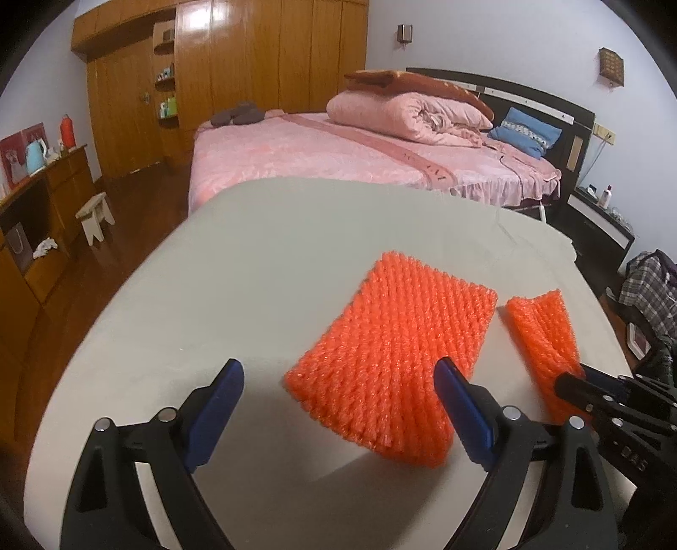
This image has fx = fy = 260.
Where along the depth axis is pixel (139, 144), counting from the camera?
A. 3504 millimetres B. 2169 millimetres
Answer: B
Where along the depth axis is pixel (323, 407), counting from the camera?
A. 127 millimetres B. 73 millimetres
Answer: A
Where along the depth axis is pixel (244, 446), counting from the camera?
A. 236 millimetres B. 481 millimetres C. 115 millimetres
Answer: C
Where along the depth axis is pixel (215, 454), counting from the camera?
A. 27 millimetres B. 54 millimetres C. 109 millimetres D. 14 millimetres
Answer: C
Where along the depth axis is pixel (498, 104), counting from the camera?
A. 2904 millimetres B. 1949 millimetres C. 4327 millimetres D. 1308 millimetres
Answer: D
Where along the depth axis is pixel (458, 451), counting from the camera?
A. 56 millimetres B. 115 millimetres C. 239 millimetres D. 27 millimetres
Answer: B
